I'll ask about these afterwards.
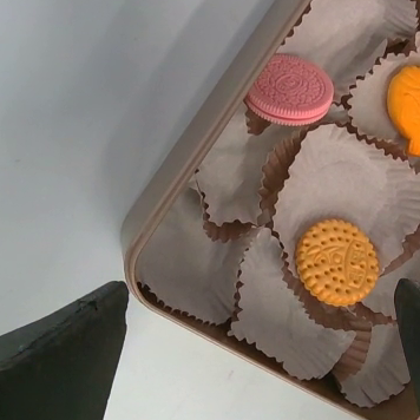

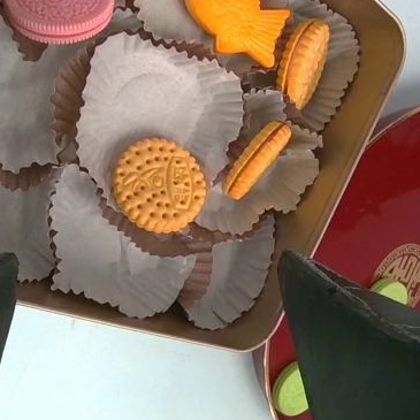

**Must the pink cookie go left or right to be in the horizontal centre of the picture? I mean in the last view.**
right

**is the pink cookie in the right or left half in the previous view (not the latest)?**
right

